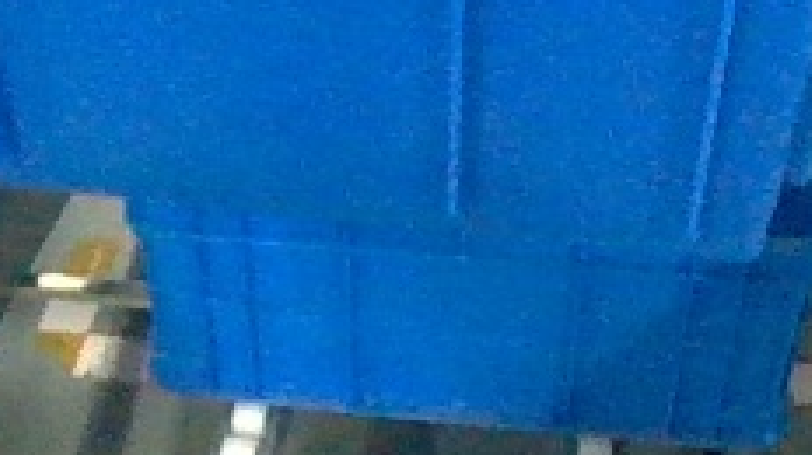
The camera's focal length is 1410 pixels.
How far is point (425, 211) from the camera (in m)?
0.411
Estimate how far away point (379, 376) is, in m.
0.903
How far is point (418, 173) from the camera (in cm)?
40.1
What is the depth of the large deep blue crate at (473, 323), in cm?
87.3
